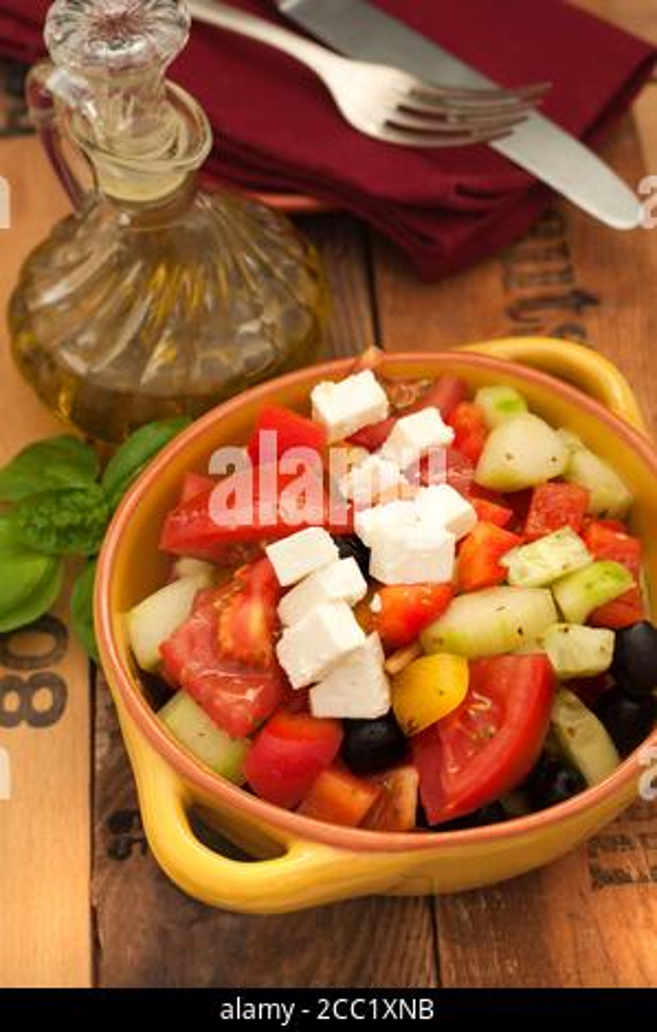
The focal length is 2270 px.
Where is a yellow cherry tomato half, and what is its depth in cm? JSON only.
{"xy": [429, 690], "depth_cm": 64.1}
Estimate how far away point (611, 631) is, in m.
0.66
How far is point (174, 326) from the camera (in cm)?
75.0
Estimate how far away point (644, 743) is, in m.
0.64
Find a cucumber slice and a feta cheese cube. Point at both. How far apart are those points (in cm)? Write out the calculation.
Cucumber slice: at (491, 622), depth ≈ 65.0 cm
Feta cheese cube: at (319, 642), depth ≈ 63.5 cm
Difference across the image ≈ 4.9 cm
Depth difference = 65.0 − 63.5 = 1.5 cm
Distance = √(difference across the image² + depth difference²) = √(4.9² + 1.5²) = 5.1 cm
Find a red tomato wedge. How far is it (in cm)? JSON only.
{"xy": [249, 514], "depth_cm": 67.1}
